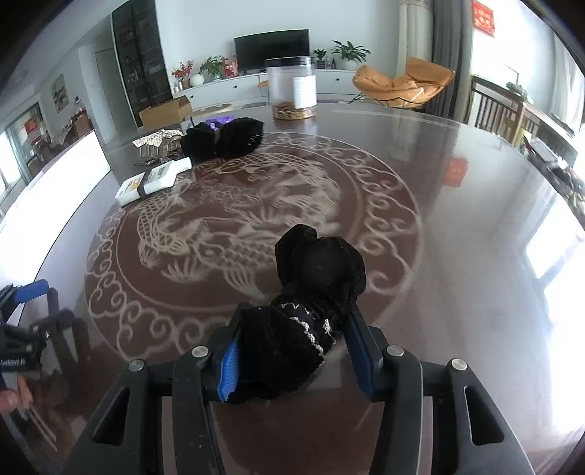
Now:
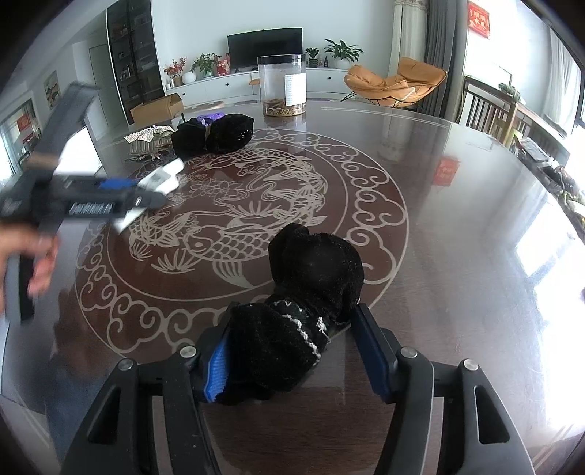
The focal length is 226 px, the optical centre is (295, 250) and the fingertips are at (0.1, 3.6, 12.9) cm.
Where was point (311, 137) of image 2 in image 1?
[322, 140]
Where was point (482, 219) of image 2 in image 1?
[492, 220]
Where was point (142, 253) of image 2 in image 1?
[152, 260]
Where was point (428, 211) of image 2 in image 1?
[438, 214]
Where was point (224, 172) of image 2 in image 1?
[234, 177]
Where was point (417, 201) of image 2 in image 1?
[427, 204]
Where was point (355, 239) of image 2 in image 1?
[368, 247]
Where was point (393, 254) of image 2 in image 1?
[406, 262]
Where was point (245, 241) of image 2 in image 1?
[257, 248]
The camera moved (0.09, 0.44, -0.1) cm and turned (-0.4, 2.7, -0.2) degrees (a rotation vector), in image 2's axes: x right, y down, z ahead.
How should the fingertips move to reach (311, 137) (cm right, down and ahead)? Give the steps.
Match in image 1: (322, 140)
Lens distortion: small
Corrected for the turn = (322, 140) rotated by (0.4, -2.7, 0.2) degrees = (312, 139)
Disparity in y = 139 - 137 = 2 px, too small to triangulate
Depth by eye ~ 28.7 cm
Right of the camera ~ 2.2 cm
Down from the camera ~ -15.8 cm
Offset = (right, down, depth) - fingertips = (2.2, -15.8, 28.7) - (0.1, 3.6, 12.9) = (2.1, -19.4, 15.8) cm
Between the fingers? no
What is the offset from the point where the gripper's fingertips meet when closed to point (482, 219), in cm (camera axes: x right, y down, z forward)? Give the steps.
Match in image 1: (492, 220)
Lens distortion: too large to triangulate
Depth by eye ~ 18.2 cm
Right of the camera ~ 20.4 cm
Down from the camera ~ -3.4 cm
Offset = (right, down, depth) - fingertips = (20.4, -3.4, 18.2) - (0.1, 3.6, 12.9) = (20.3, -7.0, 5.3) cm
Between the fingers? no
